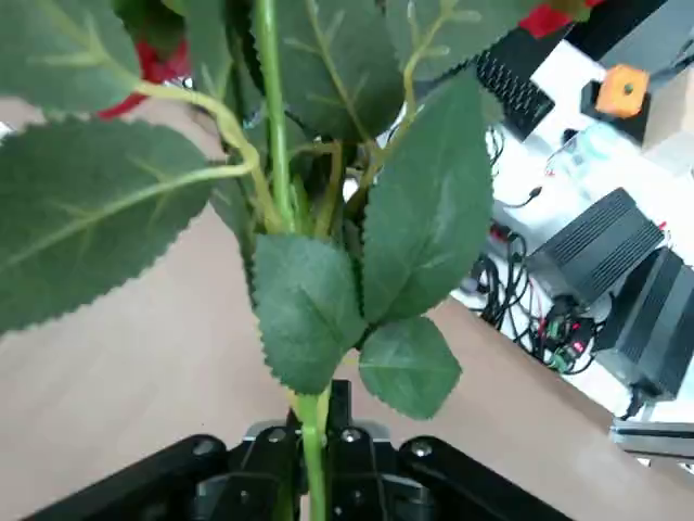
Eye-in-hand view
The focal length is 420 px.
Input: quick check: pixel 585,398 or pixel 211,200 closer to cam?
Output: pixel 211,200
Input: Quick one: depth of pixel 630,506? Answer in cm.
Output: 60.0
Input: Is the camera closer to pixel 517,216 than to pixel 367,85? (yes/no)
Output: No
Input: depth of pixel 204,101
Answer in cm.
Output: 8.2
Input: How far from the camera would you say pixel 318,246 is? Answer in cm.
Output: 8.4
